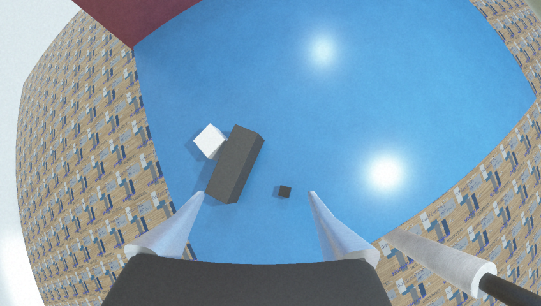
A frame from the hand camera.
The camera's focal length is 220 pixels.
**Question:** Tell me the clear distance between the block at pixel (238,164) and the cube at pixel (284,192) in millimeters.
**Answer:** 64 millimeters

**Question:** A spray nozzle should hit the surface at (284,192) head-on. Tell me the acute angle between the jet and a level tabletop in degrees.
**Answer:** 90°

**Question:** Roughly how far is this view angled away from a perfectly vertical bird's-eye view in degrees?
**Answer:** 14°

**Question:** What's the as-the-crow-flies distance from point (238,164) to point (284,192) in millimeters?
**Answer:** 92 millimeters

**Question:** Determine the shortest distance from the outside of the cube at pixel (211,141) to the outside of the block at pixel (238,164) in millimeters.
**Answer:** 10 millimeters

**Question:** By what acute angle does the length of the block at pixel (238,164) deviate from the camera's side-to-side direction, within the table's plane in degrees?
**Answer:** 66°

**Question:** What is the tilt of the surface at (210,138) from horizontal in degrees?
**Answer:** 0°

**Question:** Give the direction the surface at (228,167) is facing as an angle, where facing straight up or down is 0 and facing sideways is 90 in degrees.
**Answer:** 0°

